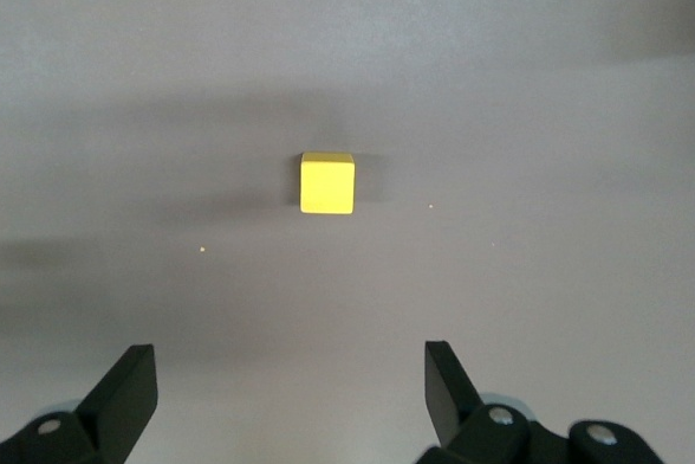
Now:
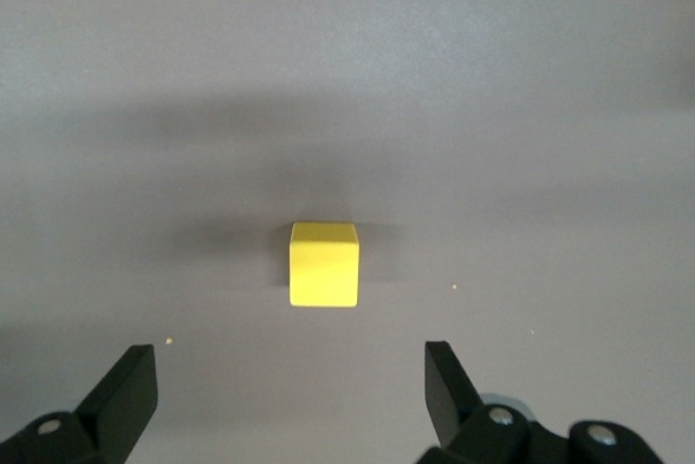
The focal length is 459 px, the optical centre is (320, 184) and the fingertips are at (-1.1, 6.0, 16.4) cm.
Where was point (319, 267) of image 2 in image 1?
[323, 180]
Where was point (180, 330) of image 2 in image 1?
[211, 239]
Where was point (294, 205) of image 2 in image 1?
[304, 138]
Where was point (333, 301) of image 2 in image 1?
[334, 209]
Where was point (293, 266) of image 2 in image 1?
[303, 180]
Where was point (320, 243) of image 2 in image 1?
[325, 162]
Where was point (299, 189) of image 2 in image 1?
[308, 126]
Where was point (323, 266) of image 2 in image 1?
[326, 180]
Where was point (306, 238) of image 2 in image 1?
[314, 160]
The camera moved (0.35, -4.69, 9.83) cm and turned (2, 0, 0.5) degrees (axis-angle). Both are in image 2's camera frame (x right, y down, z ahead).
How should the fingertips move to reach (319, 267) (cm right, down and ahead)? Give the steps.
In image 1: (323, 180)
Lens distortion: small
Corrected for the turn = (323, 180) rotated by (-2, 0, -0.5) degrees = (323, 196)
Parallax in y = 196 - 267 = -71 px
Pixels from centre = 196 - 184 = 12 px
Depth = (focal length * move down - pixels from centre * move ahead) / parallax = (459 * (-4.69) - 12 * 9.83) / (-71) = (-2152.71 - 117.96) / (-71) = -2270.67 / (-71) = 32.0 cm
Right of the camera = (x - centre x) * depth / focal length = (319 - 320) * 32.0 / 459 = -0.1 cm
Down from the camera = (y - centre y) * depth / focal length = (267 - 184) * 32.0 / 459 = 5.8 cm
Offset = (right, down, depth) - fingertips = (-0.1, 5.8, 32.0) - (-1.1, 6.0, 16.4) = (1.0, -0.2, 15.6) cm
Would closing now pinch that exact spot? no
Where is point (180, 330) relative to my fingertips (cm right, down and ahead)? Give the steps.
In image 1: (211, 239)
Lens distortion: small
Corrected for the turn = (211, 239) rotated by (-2, 0, -0.5) degrees = (211, 256)
Parallax in y = 256 - 330 = -74 px
Pixels from centre = 256 - 184 = 72 px
Depth = (focal length * move down - pixels from centre * move ahead) / parallax = (459 * (-4.69) - 72 * 9.83) / (-74) = (-2152.71 - 707.76) / (-74) = -2860.47 / (-74) = 38.7 cm
Right of the camera: about -11.9 cm
Down from the camera: about 12.4 cm
Offset = (right, down, depth) - fingertips = (-11.9, 12.4, 38.7) - (-1.1, 6.0, 16.4) = (-10.8, 6.4, 22.3) cm
Would closing now pinch that exact spot? no
